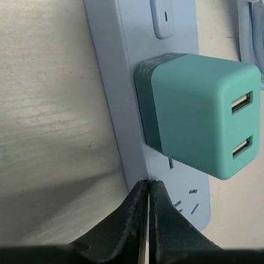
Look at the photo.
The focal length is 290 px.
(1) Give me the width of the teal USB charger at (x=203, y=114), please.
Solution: 4.9 centimeters.
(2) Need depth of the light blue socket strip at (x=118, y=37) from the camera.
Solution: 11.6 centimeters.
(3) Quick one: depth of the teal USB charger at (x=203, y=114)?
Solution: 10.1 centimeters.
